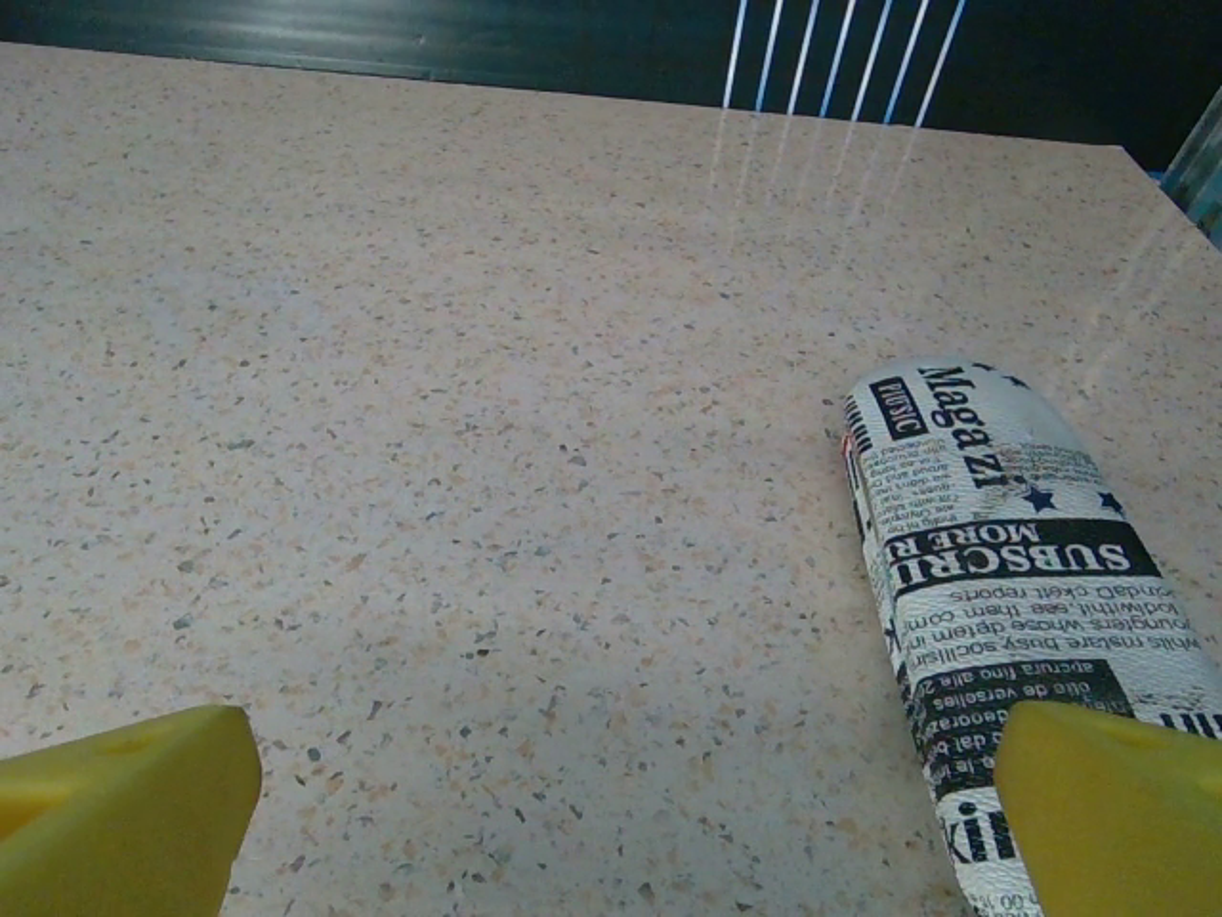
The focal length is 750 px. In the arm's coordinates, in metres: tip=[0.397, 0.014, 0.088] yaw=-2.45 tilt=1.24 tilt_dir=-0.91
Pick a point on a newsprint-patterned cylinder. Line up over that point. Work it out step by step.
Newsprint-patterned cylinder: pixel (1005, 595)
Where the gripper would land: (590, 910)
Offset right in the image ≈ 0.088 m
Offset up in the image ≈ 0.053 m
Image right, in the arm's axes = (cos(yaw), sin(yaw)) = (cos(-2.45), sin(-2.45)) = (-0.770, -0.638)
Image up, in the arm's axes = (-sin(yaw), cos(yaw)) = (0.638, -0.770)
Move = offset right × image right + offset up × image up = 0.088 × (-0.770, -0.638) + 0.053 × (0.638, -0.770) = (-0.034, -0.097) m
Target = tip + move = (0.397, 0.014) + (-0.034, -0.097) = (0.363, -0.083) m
Distance to move = √((-0.034)² + (-0.097)²) = 0.103 m
Lined up to begin with (within 0.02 m)? 0.103 ≥ 0.02, so no
